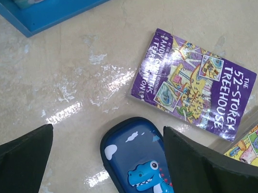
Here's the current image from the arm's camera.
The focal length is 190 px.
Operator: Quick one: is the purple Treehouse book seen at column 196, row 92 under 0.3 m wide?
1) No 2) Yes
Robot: 2)
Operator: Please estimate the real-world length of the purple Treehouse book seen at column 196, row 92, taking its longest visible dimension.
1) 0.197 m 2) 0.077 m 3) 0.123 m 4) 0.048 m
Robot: 1)
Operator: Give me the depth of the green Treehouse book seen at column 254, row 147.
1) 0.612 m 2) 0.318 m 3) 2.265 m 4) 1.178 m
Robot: 2)
